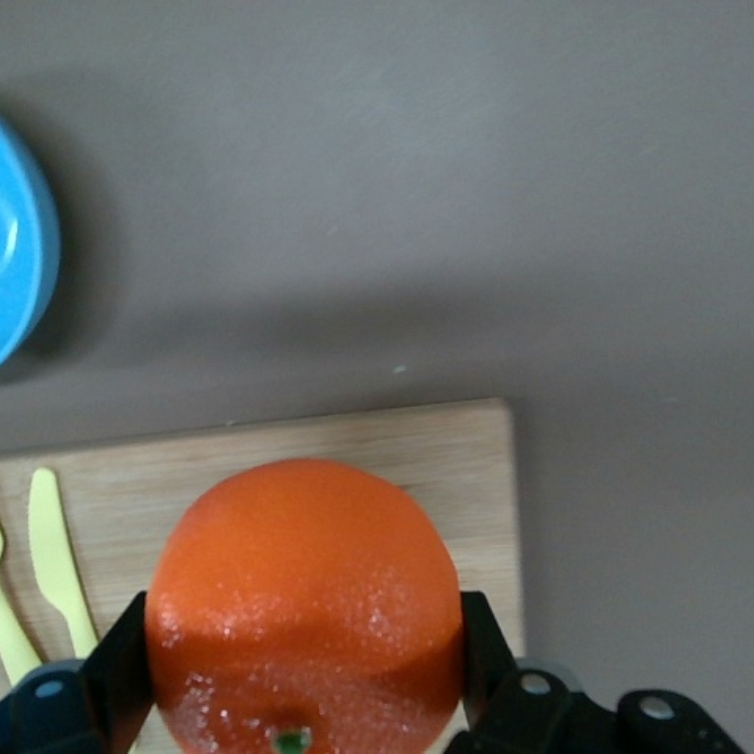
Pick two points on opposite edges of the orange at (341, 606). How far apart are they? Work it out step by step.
Actual size ≈ 6.6 cm
Endpoints: (146, 606), (459, 606)
Apparent size = 459 − 146 = 313 px
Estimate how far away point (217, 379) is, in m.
0.300
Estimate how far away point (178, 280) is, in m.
0.287
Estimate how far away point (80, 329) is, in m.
0.294
